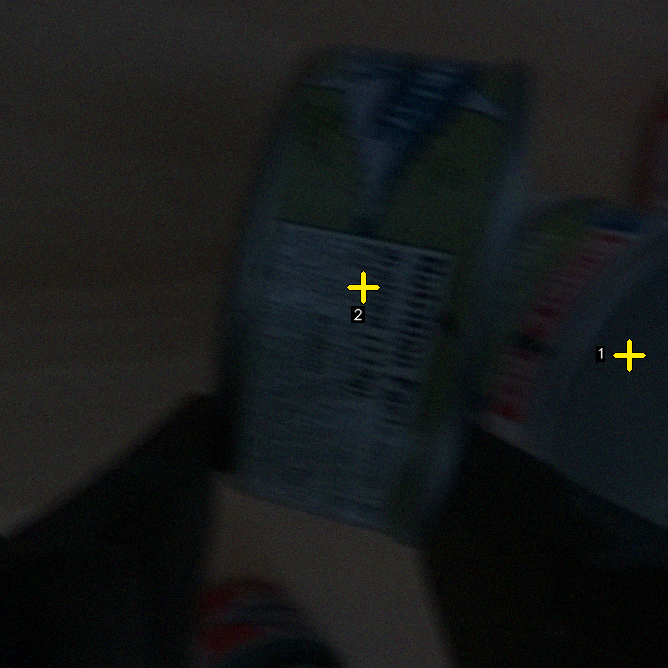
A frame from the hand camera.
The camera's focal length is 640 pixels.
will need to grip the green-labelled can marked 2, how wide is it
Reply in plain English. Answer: Best guess: 35 millimetres.
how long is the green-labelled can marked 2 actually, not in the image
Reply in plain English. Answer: Around 70 millimetres long.
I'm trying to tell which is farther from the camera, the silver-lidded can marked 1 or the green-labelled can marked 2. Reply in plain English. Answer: The silver-lidded can is the more distant one.
